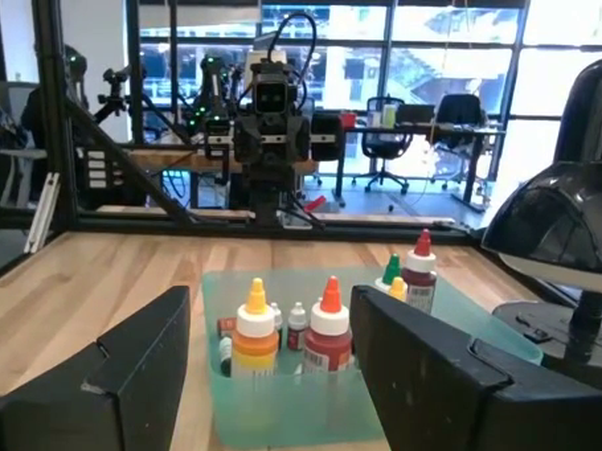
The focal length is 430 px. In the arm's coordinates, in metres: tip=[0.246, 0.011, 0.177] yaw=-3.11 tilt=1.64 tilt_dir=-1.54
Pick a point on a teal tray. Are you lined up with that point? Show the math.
Teal tray: pixel (289, 409)
Going straight down, the gripper lands: below the picture
Offset right in the picture ≈ 0.021 m
Offset up in the picture ≈ 0.151 m
Picture right, in the arm's axes = (cos(yaw), sin(yaw)) = (cos(-3.11), sin(-3.11)) = (-1.000, -0.032)
Picture up, in the arm's axes = (-sin(yaw), cos(yaw)) = (0.032, -1.000)
Move = offset right · picture right + offset up · picture up = 0.021 · (-1.000, -0.032) + 0.151 · (0.032, -1.000) = (-0.016, -0.152) m
Target = tip + move = (0.246, 0.011) + (-0.016, -0.152) = (0.230, -0.141) m
Distance to move = √((-0.016)² + (-0.152)²) = 0.153 m
Lined up (within 0.02 m)? 0.153 ≥ 0.02, so no
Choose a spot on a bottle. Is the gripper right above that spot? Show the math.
Bottle: pixel (418, 271)
Going straight down, the gripper lands: below the picture
Offset right in the picture ≈ 0.162 m
Offset up in the picture ≈ 0.297 m
Picture right, in the arm's axes = (cos(yaw), sin(yaw)) = (cos(-3.11), sin(-3.11)) = (-1.000, -0.032)
Picture up, in the arm's axes = (-sin(yaw), cos(yaw)) = (0.032, -1.000)
Move = offset right · picture right + offset up · picture up = 0.162 · (-1.000, -0.032) + 0.297 · (0.032, -1.000) = (-0.152, -0.302) m
Target = tip + move = (0.246, 0.011) + (-0.152, -0.302) = (0.094, -0.291) m
Distance to move = √((-0.152)² + (-0.302)²) = 0.338 m
Lined up (within 0.02 m)? 0.338 ≥ 0.02, so no
